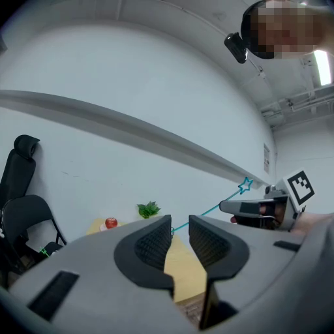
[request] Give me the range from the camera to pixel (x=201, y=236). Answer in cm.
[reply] 7.9 cm from the camera.
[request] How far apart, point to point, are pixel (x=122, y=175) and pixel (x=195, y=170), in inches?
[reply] Roughly 25.9 in.
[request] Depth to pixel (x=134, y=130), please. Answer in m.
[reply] I'd say 0.770 m.
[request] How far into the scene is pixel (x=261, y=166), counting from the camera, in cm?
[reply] Roughly 129.0 cm.
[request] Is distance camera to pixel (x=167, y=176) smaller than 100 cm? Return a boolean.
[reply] true
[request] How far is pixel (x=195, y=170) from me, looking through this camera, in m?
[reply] Estimated at 0.943 m.
